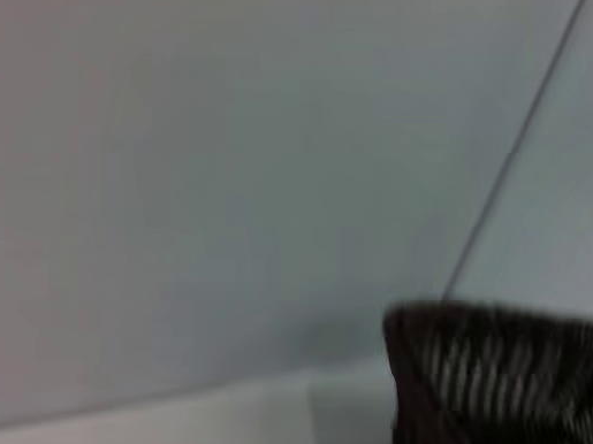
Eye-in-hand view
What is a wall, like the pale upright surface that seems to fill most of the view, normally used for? Enclosing or dividing a space
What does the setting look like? It is a blurry close view of plain, smooth, pale surfaces, probably indoors.
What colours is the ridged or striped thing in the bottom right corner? Dark brown or black, with paler grey stripes
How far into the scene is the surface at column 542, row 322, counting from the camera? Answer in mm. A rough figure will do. The depth is 470 millimetres.
